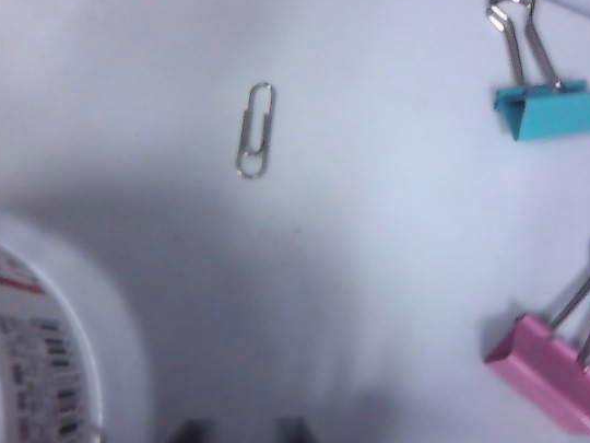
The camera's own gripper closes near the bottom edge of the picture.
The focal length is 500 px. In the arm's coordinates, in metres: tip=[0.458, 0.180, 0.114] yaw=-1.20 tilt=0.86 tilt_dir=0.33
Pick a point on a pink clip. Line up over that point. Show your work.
Pink clip: pixel (552, 370)
Where the gripper would land: (253, 418)
Gap right in the image ≈ 0.069 m
Gap up in the image ≈ 0.013 m
Image right, in the arm's axes = (cos(yaw), sin(yaw)) = (cos(-1.20), sin(-1.20)) = (0.362, -0.932)
Image up, in the arm's axes = (-sin(yaw), cos(yaw)) = (0.932, 0.362)
Move = gap right × image right + gap up × image up = 0.069 × (0.362, -0.932) + 0.013 × (0.932, 0.362) = (0.037, -0.060) m
Target = tip + move = (0.458, 0.180) + (0.037, -0.060) = (0.495, 0.120) m
Distance to move = √(0.037² + (-0.060)²) = 0.070 m
Already lined up (within 0.02 m)? 0.070 ≥ 0.02, so no
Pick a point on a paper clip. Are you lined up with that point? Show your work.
Paper clip: pixel (255, 129)
Where the gripper would land: (253, 418)
Gap right in the image ≈ -0.002 m
Gap up in the image ≈ 0.074 m
Image right, in the arm's axes = (cos(yaw), sin(yaw)) = (cos(-1.20), sin(-1.20)) = (0.362, -0.932)
Image up, in the arm's axes = (-sin(yaw), cos(yaw)) = (0.932, 0.362)
Move = gap right × image right + gap up × image up = -0.002 × (0.362, -0.932) + 0.074 × (0.932, 0.362) = (0.068, 0.029) m
Target = tip + move = (0.458, 0.180) + (0.068, 0.029) = (0.526, 0.209) m
Distance to move = √(0.068² + 0.029²) = 0.074 m
Lined up (within 0.02 m)? 0.074 ≥ 0.02, so no
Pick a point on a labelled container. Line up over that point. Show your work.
Labelled container: pixel (6, 375)
Where the gripper would land: (253, 418)
Gap right in the image ≈ -0.036 m
Gap up in the image ≈ 0.007 m
Image right, in the arm's axes = (cos(yaw), sin(yaw)) = (cos(-1.20), sin(-1.20)) = (0.362, -0.932)
Image up, in the arm's axes = (-sin(yaw), cos(yaw)) = (0.932, 0.362)
Move = gap right × image right + gap up × image up = -0.036 × (0.362, -0.932) + 0.007 × (0.932, 0.362) = (-0.007, 0.036) m
Target = tip + move = (0.458, 0.180) + (-0.007, 0.036) = (0.451, 0.216) m
Distance to move = √((-0.007)² + 0.036²) = 0.037 m
Already lined up (within 0.02 m)? 0.037 ≥ 0.02, so no
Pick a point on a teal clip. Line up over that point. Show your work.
Teal clip: pixel (552, 107)
Where the gripper would land: (253, 418)
Gap right in the image ≈ 0.074 m
Gap up in the image ≈ 0.076 m
Image right, in the arm's axes = (cos(yaw), sin(yaw)) = (cos(-1.20), sin(-1.20)) = (0.362, -0.932)
Image up, in the arm's axes = (-sin(yaw), cos(yaw)) = (0.932, 0.362)
Move = gap right × image right + gap up × image up = 0.074 × (0.362, -0.932) + 0.076 × (0.932, 0.362) = (0.098, -0.041) m
Target = tip + move = (0.458, 0.180) + (0.098, -0.041) = (0.556, 0.139) m
Distance to move = √(0.098² + (-0.041)²) = 0.106 m
Already lined up (within 0.02 m)? 0.106 ≥ 0.02, so no
